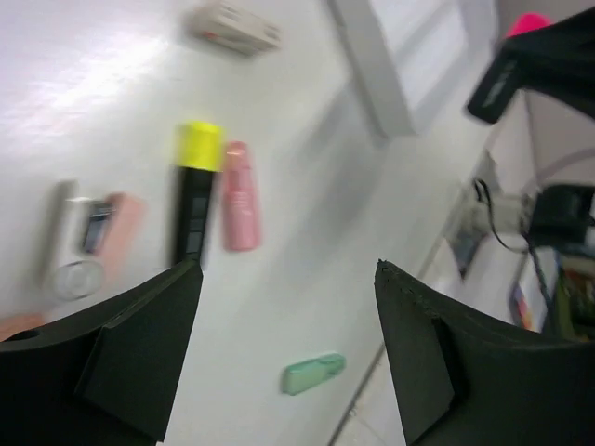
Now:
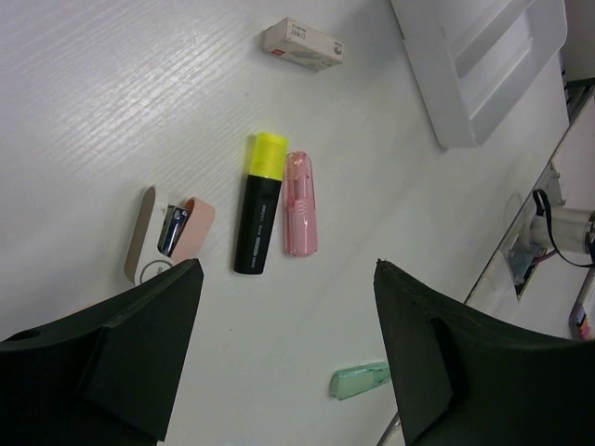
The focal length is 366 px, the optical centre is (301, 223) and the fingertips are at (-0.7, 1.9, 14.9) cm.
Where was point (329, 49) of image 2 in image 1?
[262, 33]
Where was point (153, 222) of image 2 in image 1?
[74, 219]
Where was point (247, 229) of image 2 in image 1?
[182, 224]
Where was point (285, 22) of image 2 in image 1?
[216, 4]
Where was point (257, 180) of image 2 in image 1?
[191, 172]
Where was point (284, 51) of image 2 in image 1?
[216, 34]
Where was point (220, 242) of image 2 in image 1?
[154, 239]
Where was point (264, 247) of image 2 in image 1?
[200, 242]
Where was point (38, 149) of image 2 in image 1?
out of view
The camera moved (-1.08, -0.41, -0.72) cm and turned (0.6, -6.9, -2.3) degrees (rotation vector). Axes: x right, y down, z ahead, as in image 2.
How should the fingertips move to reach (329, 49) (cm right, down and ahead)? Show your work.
Match in image 1: (262, 33)
Lens distortion: small
Corrected for the turn = (262, 33) rotated by (-0.6, 6.9, 2.3) degrees = (314, 38)
Shift in x = 314 - 329 = -15 px
Pixels from centre = 314 - 301 = 13 px
Depth = (focal length · move right - pixels from centre · move ahead) / shift = (366 · (-1.08) - 13 · (-0.72)) / (-15) = (-395.28 - (-9.36)) / (-15) = -385.92 / (-15) = 25.7 cm
Right of the camera = (x - centre x) · depth / focal length = (329 - 301) · 25.7 / 366 = 2.0 cm
Down from the camera = (y - centre y) · depth / focal length = (49 - 223) · 25.7 / 366 = -12.2 cm
From the fingertips = (right, down, depth) - fingertips = (2.0, -12.2, 25.7) - (-0.7, 1.9, 14.9) = (2.7, -14.1, 10.8) cm
Would the fingertips close on that exact spot? no
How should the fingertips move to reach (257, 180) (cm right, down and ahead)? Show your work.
Match in image 1: (191, 172)
Lens distortion: small
Corrected for the turn = (191, 172) rotated by (-0.6, 6.9, 2.3) degrees = (240, 174)
Shift in x = 240 - 257 = -17 px
Pixels from centre = 240 - 301 = -61 px
Depth = (focal length · move right - pixels from centre · move ahead) / shift = (366 · (-1.08) - (-61) · (-0.72)) / (-17) = (-395.28 - 43.92) / (-17) = -439.2 / (-17) = 25.8 cm
Right of the camera = (x - centre x) · depth / focal length = (257 - 301) · 25.8 / 366 = -3.1 cm
Down from the camera = (y - centre y) · depth / focal length = (180 - 223) · 25.8 / 366 = -3.0 cm
From the fingertips = (right, down, depth) - fingertips = (-3.1, -3.0, 25.8) - (-0.7, 1.9, 14.9) = (-2.4, -4.9, 10.9) cm
Would the fingertips close on that exact spot? no
